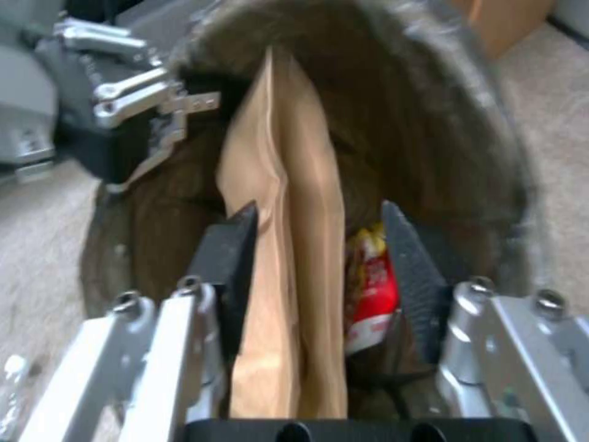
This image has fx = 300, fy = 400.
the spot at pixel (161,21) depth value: 56 cm
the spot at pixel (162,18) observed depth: 56 cm
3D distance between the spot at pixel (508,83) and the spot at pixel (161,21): 79 cm
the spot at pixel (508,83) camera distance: 71 cm
